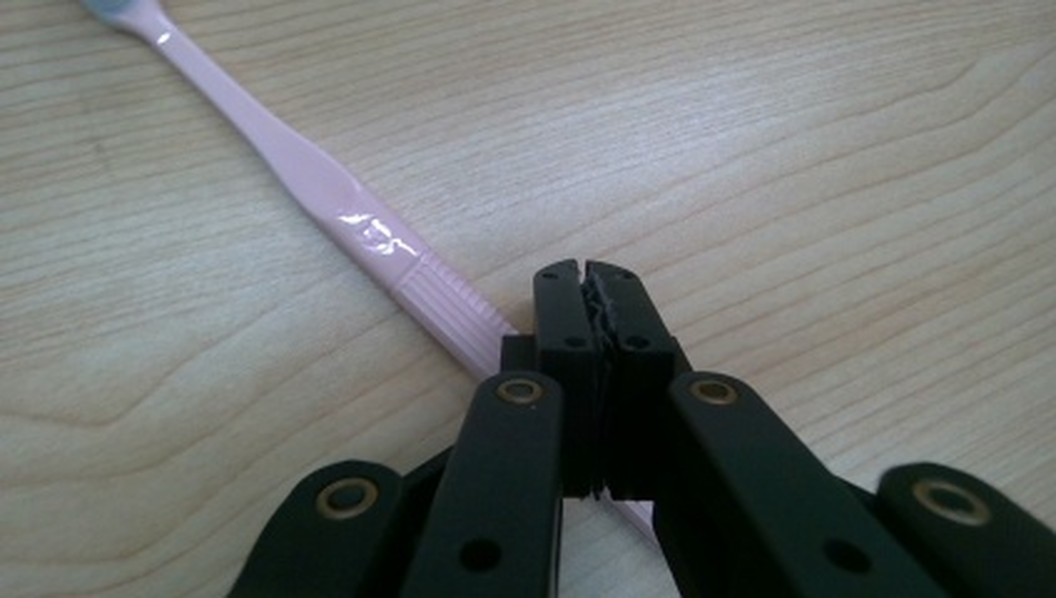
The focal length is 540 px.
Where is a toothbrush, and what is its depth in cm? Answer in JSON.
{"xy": [379, 242], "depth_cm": 11.2}
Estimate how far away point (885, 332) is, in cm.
13.1
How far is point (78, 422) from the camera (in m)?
0.100
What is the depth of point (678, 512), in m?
0.074
